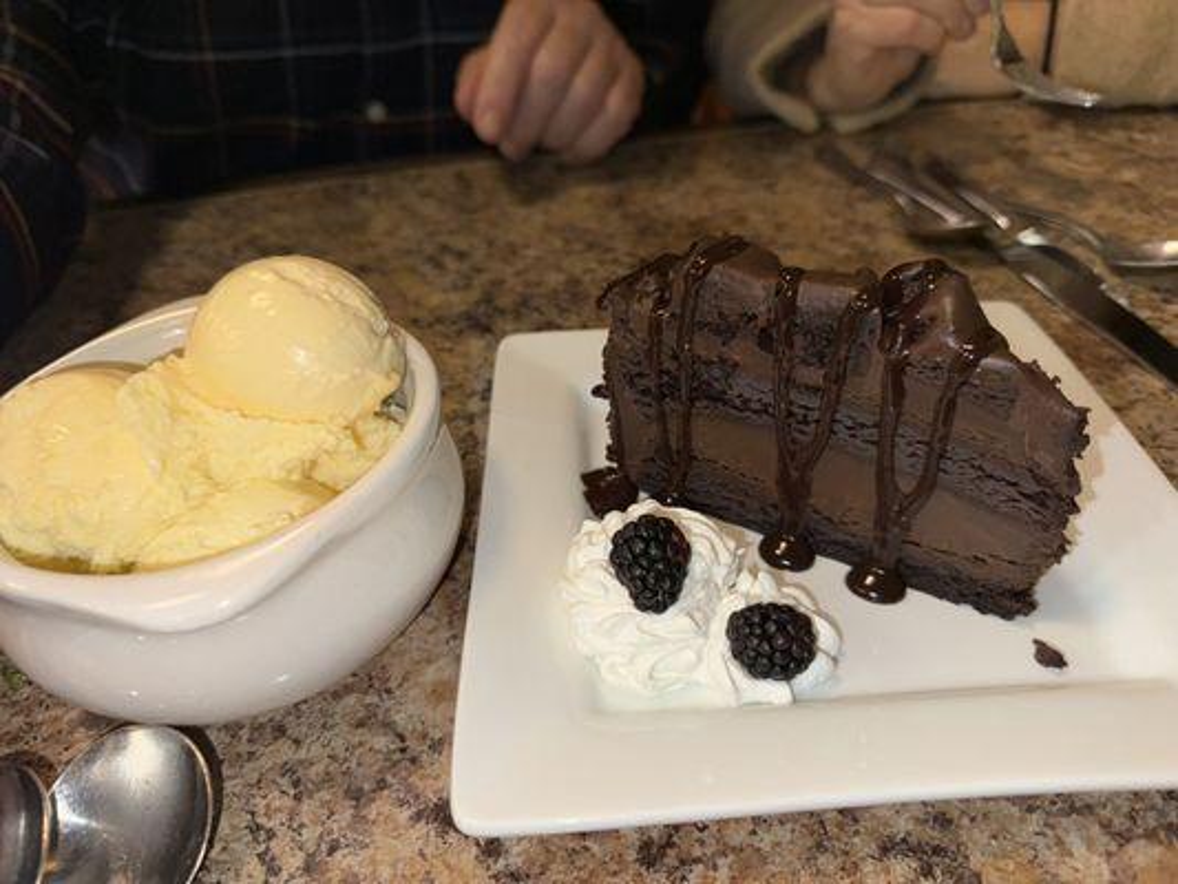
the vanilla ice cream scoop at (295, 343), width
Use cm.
5.1 cm
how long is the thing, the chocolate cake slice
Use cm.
13.2 cm
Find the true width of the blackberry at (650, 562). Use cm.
1.9 cm
